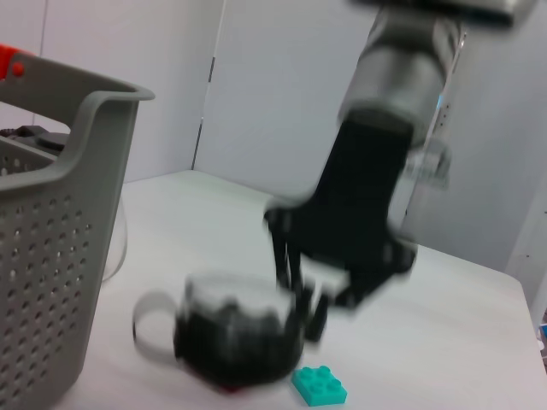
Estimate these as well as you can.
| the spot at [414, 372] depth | 18in |
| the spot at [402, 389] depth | 17in |
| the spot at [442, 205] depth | 35in |
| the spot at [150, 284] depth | 20in |
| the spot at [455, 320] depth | 23in |
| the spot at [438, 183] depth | 35in |
